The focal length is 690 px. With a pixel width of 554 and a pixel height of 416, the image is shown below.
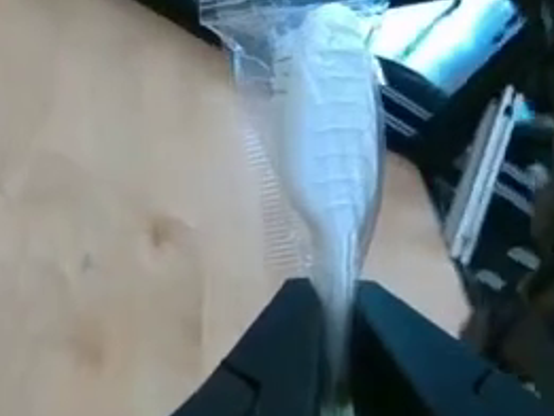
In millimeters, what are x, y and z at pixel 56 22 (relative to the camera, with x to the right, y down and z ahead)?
(-132, -111, 405)

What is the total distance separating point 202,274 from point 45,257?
0.270ft

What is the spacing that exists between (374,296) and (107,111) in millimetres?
307

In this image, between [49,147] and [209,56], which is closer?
[49,147]

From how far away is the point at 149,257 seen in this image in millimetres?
326

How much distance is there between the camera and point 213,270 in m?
0.35

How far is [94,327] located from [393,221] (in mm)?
286

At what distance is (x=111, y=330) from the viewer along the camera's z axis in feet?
0.94

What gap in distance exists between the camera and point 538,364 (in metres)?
0.17

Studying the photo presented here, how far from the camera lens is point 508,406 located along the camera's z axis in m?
0.07

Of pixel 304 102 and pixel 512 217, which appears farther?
pixel 512 217

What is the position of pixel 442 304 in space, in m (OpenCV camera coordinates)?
(0.114, 0.066, 0.479)

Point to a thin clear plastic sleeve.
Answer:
(317,156)

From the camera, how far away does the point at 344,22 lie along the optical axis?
12.0 cm

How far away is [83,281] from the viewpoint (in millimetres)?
293

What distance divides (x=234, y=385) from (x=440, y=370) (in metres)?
0.02

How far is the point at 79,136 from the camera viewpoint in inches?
13.84

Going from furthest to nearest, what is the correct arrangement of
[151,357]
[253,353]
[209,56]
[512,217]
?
[512,217] → [209,56] → [151,357] → [253,353]
